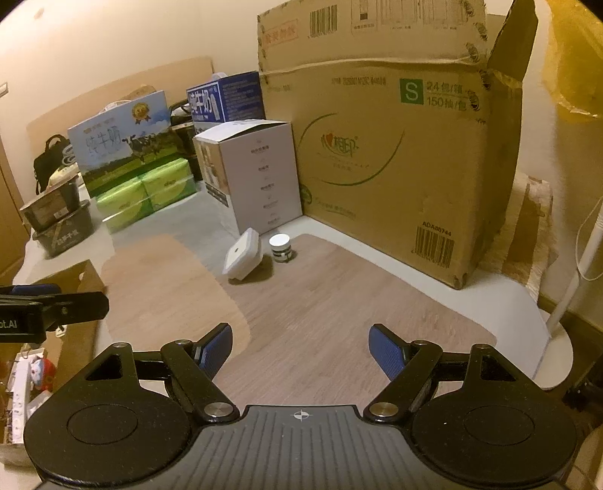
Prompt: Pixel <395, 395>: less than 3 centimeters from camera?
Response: No

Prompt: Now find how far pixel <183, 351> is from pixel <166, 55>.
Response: Best guess: 203.5 centimeters.

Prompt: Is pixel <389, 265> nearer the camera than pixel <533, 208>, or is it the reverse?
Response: Pixel <389, 265> is closer.

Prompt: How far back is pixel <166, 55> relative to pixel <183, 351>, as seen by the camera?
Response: Roughly 124.3 centimeters farther from the camera.

